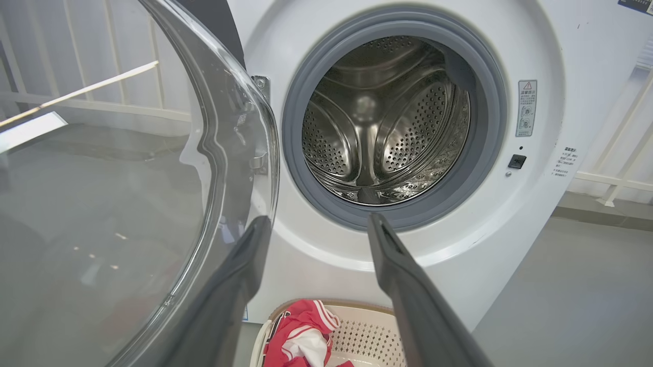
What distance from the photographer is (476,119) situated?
38.8 cm

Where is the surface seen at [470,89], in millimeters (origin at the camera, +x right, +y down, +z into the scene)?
(225, -131, 379)

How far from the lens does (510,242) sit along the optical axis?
0.427 m

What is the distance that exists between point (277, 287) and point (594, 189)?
168.4cm

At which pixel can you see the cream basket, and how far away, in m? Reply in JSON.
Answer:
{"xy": [368, 332], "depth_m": 0.496}

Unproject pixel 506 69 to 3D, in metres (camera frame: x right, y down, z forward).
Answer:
(0.246, -0.143, 0.328)

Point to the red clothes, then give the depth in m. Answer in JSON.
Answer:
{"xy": [301, 341], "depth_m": 0.411}

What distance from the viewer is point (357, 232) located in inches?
17.78

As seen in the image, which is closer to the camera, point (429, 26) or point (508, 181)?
point (429, 26)

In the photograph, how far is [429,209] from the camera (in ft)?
1.399

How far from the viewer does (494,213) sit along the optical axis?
1.386 ft

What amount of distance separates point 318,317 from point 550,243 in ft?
3.524

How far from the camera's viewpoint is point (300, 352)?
40.0 centimetres

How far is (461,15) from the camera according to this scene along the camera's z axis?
30.4cm

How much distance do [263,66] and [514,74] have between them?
339 millimetres

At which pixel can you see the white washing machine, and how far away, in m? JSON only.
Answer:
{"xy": [536, 193], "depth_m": 0.386}

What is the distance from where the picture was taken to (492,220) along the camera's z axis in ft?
1.390

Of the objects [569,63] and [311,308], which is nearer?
[569,63]

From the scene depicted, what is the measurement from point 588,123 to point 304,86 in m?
0.405
